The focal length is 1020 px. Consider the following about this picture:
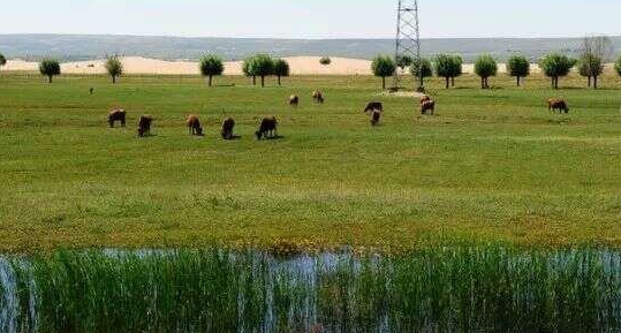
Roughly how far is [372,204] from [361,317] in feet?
43.5

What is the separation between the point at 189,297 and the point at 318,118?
2064 inches

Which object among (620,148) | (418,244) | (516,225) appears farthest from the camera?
(620,148)

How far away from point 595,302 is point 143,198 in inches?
693

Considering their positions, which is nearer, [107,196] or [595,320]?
[595,320]

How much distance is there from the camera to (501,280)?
17.4 metres

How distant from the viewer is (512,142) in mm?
49797

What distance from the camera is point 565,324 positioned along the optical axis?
55.8 feet

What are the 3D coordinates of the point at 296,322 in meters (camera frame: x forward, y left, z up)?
(17.41, 0.24, -2.67)

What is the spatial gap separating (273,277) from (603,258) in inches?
247

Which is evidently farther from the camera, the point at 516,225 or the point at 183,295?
the point at 516,225

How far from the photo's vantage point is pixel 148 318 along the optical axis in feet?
54.1

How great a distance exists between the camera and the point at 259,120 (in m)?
66.1

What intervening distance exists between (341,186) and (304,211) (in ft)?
17.8

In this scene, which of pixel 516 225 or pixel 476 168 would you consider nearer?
pixel 516 225

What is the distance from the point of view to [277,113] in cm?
7403

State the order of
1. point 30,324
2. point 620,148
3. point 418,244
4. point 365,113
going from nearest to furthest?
1. point 30,324
2. point 418,244
3. point 620,148
4. point 365,113

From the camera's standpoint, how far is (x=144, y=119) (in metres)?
55.4

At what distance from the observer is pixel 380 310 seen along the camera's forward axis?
1780cm

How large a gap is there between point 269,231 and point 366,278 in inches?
362

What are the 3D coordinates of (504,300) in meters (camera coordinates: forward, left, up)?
(17.35, -3.32, -2.30)

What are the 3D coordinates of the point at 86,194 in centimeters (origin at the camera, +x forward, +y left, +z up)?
(3267, 713, -88)

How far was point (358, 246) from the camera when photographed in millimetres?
25029
